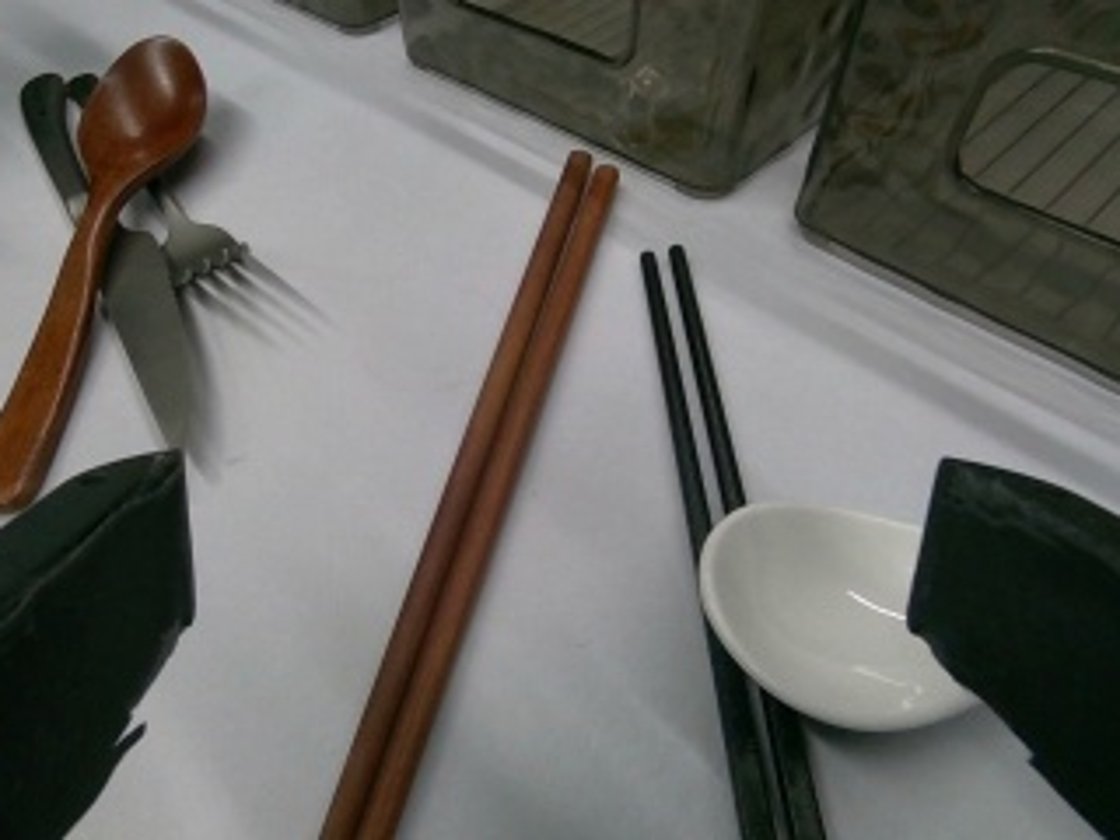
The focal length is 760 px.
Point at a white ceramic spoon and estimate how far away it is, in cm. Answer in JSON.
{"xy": [803, 568], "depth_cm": 14.3}
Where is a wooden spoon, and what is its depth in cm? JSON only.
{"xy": [145, 113], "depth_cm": 24.7}
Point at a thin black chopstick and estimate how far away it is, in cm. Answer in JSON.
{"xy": [785, 726], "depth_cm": 13.0}
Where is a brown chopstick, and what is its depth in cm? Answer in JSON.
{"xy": [425, 593], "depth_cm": 15.3}
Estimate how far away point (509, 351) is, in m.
0.19
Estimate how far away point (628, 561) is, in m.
0.16
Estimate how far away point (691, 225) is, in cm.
22.0
